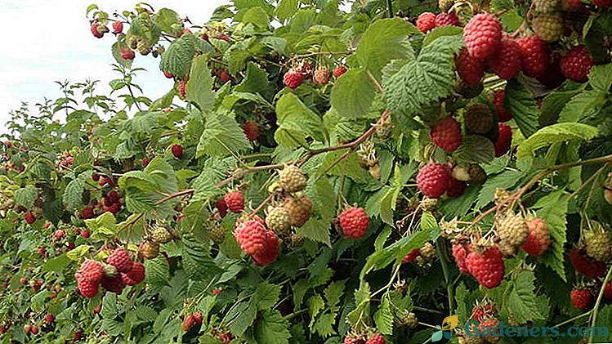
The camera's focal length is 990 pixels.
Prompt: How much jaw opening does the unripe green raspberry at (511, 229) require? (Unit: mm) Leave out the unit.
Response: 16

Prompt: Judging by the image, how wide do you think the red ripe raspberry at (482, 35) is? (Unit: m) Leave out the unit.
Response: 0.020

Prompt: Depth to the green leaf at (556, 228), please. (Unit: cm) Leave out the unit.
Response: 53.2

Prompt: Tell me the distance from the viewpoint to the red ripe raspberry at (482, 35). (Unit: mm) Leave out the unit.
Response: 502

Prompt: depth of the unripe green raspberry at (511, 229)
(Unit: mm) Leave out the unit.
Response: 519

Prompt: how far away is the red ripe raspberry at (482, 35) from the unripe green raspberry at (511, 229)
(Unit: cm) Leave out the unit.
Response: 10.2

